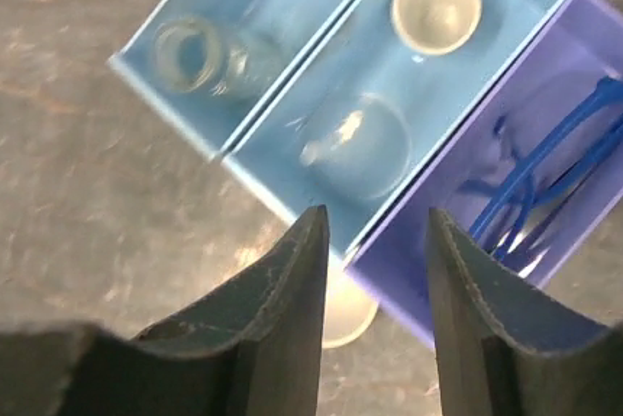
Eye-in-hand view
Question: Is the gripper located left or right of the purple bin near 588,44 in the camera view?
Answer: Left

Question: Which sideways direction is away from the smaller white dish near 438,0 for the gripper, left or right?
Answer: Left

